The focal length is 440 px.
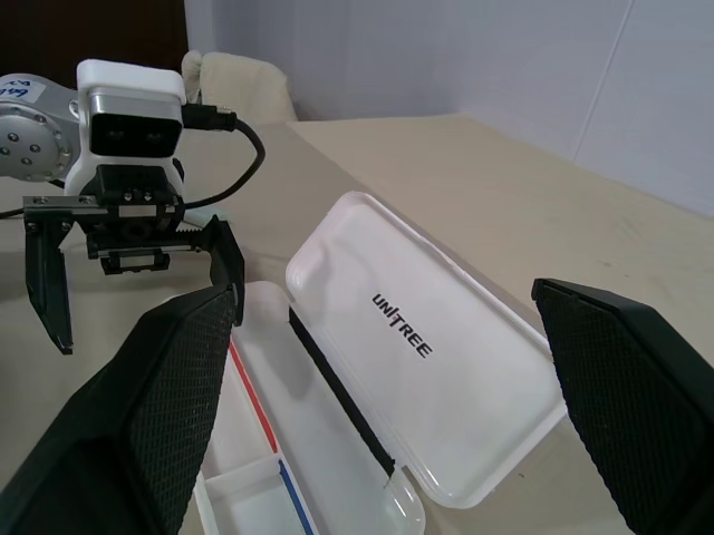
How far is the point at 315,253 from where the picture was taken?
1.015 feet

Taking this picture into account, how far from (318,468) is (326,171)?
434 mm

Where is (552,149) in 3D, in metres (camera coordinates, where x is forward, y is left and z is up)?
(0.778, -0.362, 0.206)

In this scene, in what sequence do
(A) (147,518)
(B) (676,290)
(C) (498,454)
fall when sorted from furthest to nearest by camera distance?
1. (B) (676,290)
2. (C) (498,454)
3. (A) (147,518)

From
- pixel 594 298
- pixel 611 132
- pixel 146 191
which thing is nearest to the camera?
pixel 594 298

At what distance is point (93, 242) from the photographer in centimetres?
24.9

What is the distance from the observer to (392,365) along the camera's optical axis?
254 mm

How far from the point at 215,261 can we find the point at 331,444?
135 mm

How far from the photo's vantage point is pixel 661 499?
0.062 meters

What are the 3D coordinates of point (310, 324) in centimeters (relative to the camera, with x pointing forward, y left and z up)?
(30.0, 2.7, -4.0)

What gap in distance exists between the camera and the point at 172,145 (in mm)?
242

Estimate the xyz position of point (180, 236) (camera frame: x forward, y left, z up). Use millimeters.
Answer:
(279, 108, 18)

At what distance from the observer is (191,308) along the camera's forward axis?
7.8 cm

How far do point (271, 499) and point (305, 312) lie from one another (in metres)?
0.125

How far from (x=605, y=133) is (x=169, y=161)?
0.698 m

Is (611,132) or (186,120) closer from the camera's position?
(186,120)

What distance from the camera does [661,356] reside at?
6.4 cm

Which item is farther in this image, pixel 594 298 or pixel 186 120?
pixel 186 120

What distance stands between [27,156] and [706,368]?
0.346 m

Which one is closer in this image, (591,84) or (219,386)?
(219,386)

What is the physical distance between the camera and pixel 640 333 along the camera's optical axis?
0.224ft

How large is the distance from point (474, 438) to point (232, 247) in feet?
0.580

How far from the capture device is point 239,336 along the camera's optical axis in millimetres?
305
